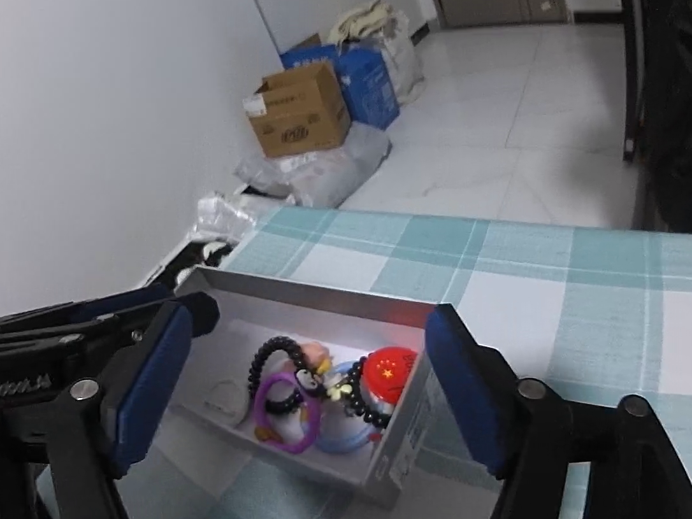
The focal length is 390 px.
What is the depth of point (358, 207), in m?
1.110
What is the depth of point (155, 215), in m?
1.061
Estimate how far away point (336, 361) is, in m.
0.246
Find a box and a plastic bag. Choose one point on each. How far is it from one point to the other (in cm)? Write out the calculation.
Box: pixel (297, 113), depth ≈ 113.0 cm
Plastic bag: pixel (325, 177), depth ≈ 109.8 cm
Offset across the image ≈ 20.6 cm
Depth offset = 113.0 − 109.8 = 3.2 cm
Total distance = √(offset across the image² + depth offset²) = √(20.6² + 3.2²) = 20.8 cm
